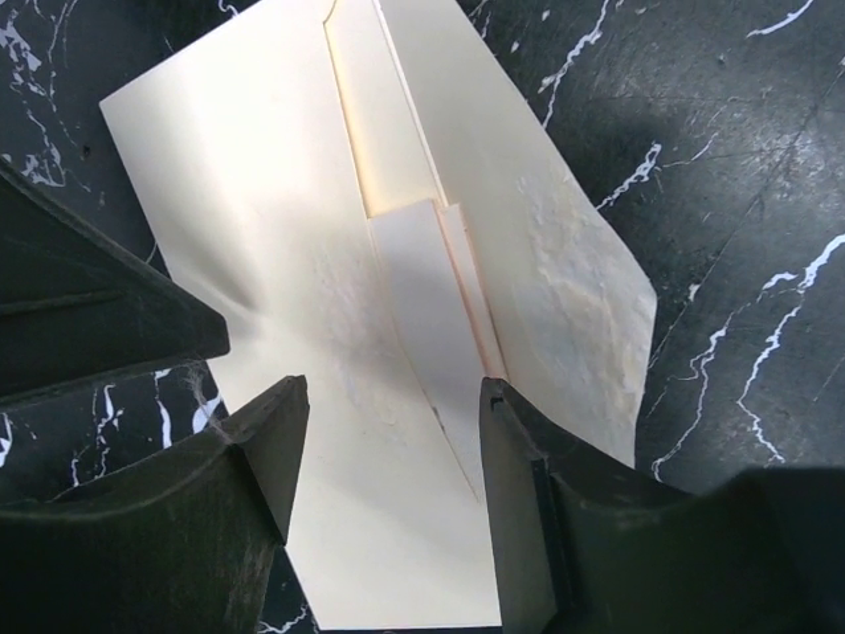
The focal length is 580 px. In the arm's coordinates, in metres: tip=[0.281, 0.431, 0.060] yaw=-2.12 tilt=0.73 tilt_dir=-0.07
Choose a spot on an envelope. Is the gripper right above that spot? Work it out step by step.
Envelope: pixel (378, 223)
Where the gripper would land: (432, 356)
Gap right in the image ≈ -0.018 m
Gap up in the image ≈ 0.041 m
Image right, in the arm's axes = (cos(yaw), sin(yaw)) = (cos(-2.12), sin(-2.12)) = (-0.522, -0.853)
Image up, in the arm's axes = (-sin(yaw), cos(yaw)) = (0.853, -0.522)
Move = gap right × image right + gap up × image up = -0.018 × (-0.522, -0.853) + 0.041 × (0.853, -0.522) = (0.044, -0.006) m
Goal = tip + move = (0.281, 0.431) + (0.044, -0.006) = (0.325, 0.425) m
Distance to move = √(0.044² + (-0.006)²) = 0.044 m
Lined up (within 0.02 m)? 0.044 ≥ 0.02, so no
